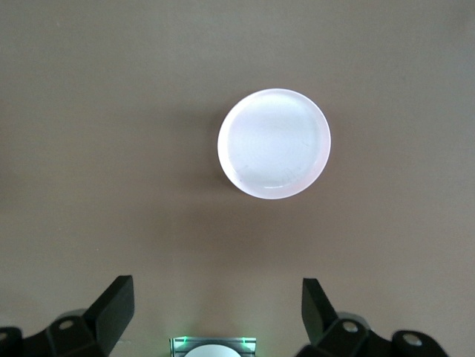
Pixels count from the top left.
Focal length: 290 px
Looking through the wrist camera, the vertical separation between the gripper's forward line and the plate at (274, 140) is 87 mm up.
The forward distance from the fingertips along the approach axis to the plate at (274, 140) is 331 mm.
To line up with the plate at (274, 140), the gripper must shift right.
